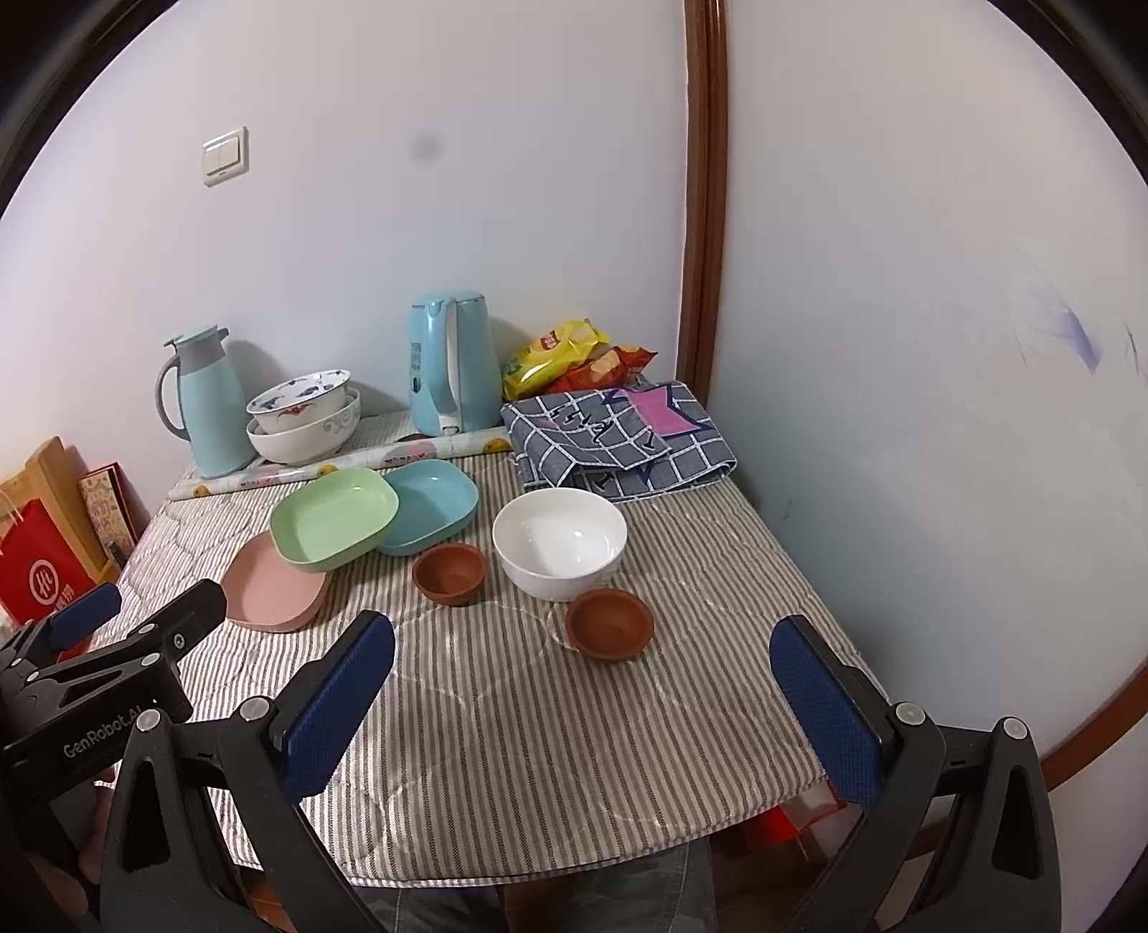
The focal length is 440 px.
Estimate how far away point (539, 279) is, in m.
0.680
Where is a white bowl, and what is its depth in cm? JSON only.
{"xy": [560, 542], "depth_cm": 44.0}
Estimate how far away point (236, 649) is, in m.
0.321
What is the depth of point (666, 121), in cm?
55.7
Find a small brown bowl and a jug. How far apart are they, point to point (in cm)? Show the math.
Small brown bowl: pixel (608, 623), depth: about 37.1 cm
Jug: pixel (456, 377), depth: about 57.6 cm
Difference in the image plane: about 33.3 cm
Depth difference = 57.6 - 37.1 = 20.5 cm
Straight-line distance = sqrt(difference in the image plane^2 + depth difference^2) = sqrt(33.3^2 + 20.5^2) = 39.1 cm
